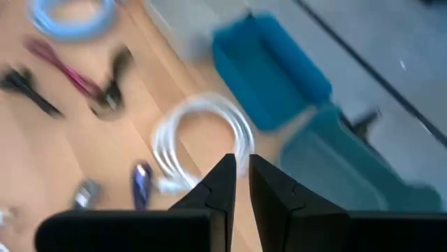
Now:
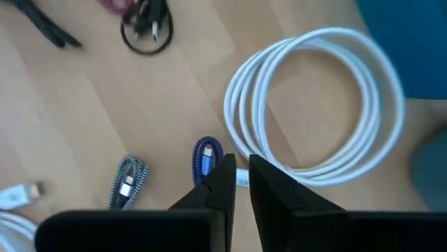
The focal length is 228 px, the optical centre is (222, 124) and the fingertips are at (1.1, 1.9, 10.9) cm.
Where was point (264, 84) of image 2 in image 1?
[176, 126]
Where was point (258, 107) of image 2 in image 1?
[173, 139]
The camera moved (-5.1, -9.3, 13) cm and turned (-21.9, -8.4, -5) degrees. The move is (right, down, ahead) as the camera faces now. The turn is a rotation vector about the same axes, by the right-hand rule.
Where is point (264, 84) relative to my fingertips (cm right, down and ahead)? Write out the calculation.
In image 1: (176, 126)
Lens distortion: small
Corrected for the turn = (176, 126) rotated by (21.9, 8.4, 5) degrees = (212, 33)
Parallax in x = 212 - 264 = -52 px
Pixels from centre = 212 - 222 = -10 px
Depth = (focal length * move right - pixels from centre * move ahead) / parallax = (228 * (-5.1) - (-10) * 13) / (-52) = (-1162.8 - (-130)) / (-52) = -1032.8 / (-52) = 19.9 cm
Right of the camera = (x - centre x) * depth / focal length = (264 - 222) * 19.9 / 228 = 3.7 cm
Down from the camera = (y - centre y) * depth / focal length = (84 - 124) * 19.9 / 228 = -3.5 cm
From the fingertips = (right, down, depth) - fingertips = (3.7, -3.5, 19.9) - (1.1, 1.9, 10.9) = (2.6, -5.4, 9.0) cm
Between the fingers? no
